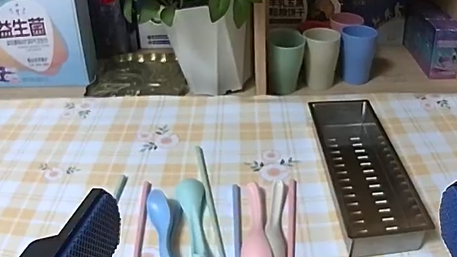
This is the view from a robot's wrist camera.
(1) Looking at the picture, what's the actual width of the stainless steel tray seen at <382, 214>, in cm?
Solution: 9.4 centimeters
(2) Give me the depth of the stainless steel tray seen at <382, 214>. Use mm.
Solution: 495 millimeters
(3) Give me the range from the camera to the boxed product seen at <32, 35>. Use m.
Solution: 0.792 meters
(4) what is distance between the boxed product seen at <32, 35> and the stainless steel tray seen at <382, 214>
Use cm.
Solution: 73.1 centimeters
